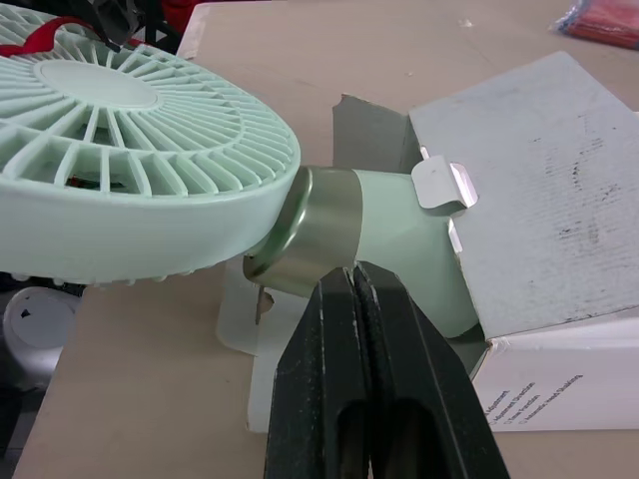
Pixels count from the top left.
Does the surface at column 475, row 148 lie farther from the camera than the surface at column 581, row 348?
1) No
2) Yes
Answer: 2)
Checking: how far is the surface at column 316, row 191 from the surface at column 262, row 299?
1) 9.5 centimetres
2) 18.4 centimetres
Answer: 1)
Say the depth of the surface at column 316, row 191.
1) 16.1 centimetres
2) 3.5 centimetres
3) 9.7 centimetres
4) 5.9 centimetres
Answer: 1)
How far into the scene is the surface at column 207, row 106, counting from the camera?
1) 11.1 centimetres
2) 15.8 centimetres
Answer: 2)
